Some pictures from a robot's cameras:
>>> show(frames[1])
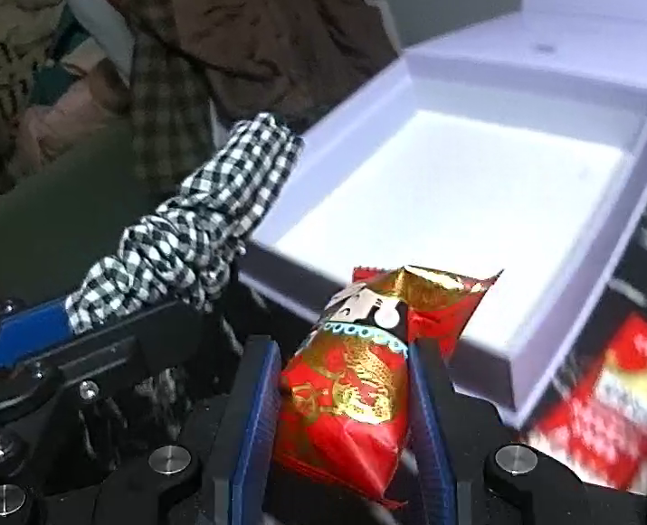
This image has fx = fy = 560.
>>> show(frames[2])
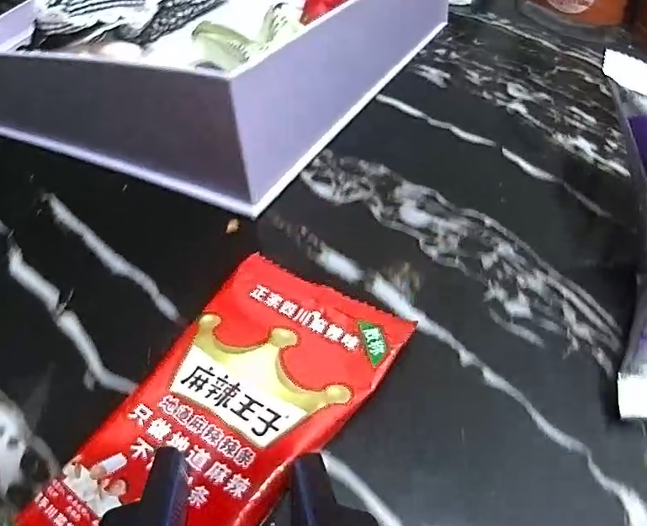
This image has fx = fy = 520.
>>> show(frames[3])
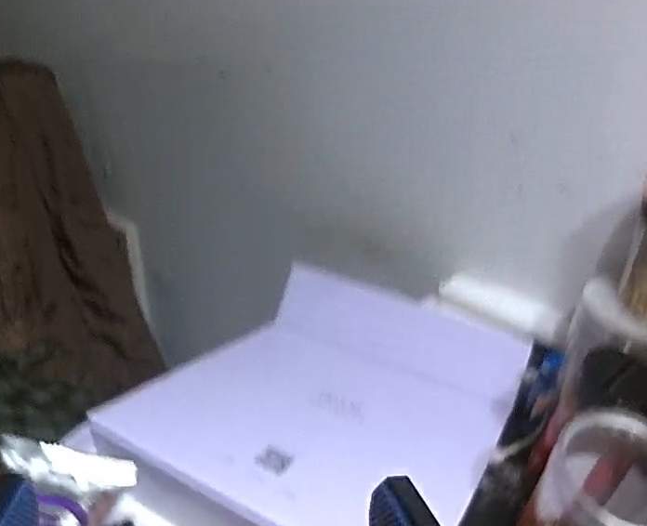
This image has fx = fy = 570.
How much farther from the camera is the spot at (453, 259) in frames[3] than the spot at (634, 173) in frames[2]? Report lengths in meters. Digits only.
0.370

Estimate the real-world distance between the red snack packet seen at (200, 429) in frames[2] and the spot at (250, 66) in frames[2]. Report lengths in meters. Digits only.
0.111

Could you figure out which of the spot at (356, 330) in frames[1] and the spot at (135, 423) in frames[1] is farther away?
spot at (135, 423) in frames[1]

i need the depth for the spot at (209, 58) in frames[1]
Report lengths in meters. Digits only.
0.815

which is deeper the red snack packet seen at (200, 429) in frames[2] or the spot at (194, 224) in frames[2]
spot at (194, 224) in frames[2]

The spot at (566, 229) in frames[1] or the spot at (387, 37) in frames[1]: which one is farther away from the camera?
spot at (387, 37) in frames[1]

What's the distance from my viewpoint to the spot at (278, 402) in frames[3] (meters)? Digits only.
0.381

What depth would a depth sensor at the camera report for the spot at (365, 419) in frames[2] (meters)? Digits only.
0.138

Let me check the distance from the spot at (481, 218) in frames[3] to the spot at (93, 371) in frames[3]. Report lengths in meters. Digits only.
0.602

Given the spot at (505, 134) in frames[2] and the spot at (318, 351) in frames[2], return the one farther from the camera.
spot at (505, 134) in frames[2]

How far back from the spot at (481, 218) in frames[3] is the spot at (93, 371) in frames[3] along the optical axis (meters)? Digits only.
0.300

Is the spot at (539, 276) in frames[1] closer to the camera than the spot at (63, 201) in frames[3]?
Yep.

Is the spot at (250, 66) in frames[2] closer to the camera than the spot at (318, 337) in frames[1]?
Nope.

